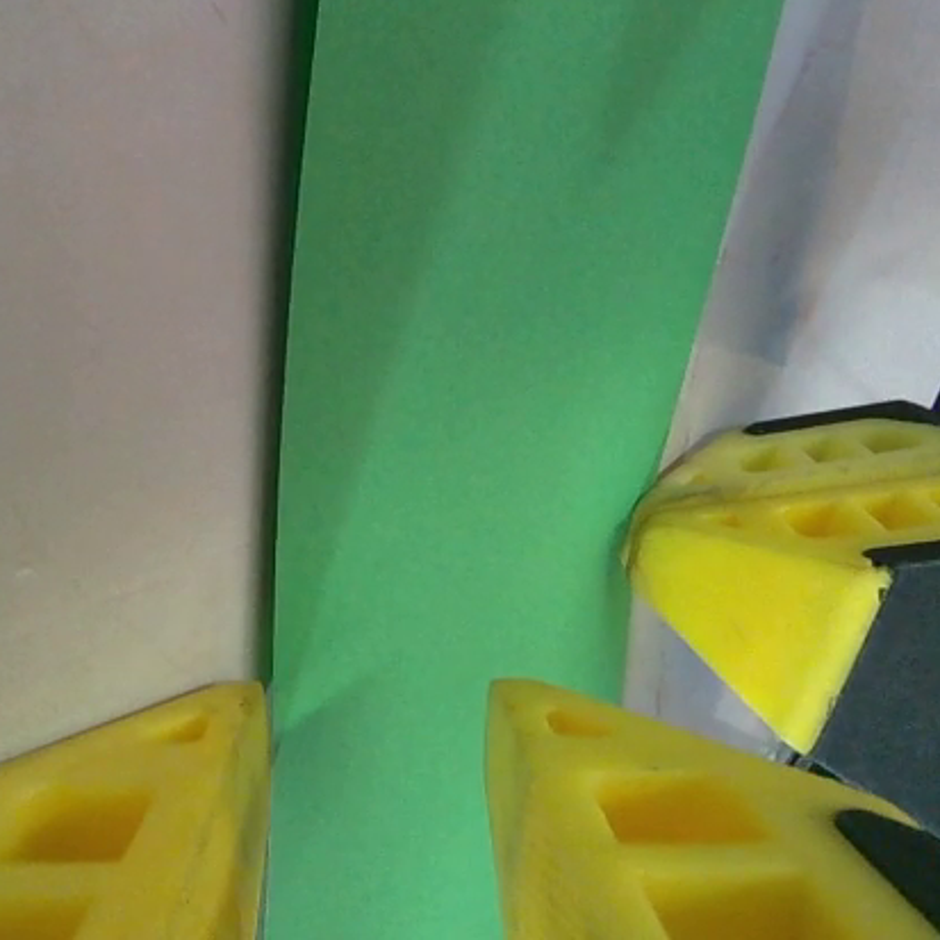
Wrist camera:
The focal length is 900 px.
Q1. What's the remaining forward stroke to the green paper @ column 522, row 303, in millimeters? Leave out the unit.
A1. 39

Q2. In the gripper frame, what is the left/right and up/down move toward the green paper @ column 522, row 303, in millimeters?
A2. 19 to the right, then 32 up

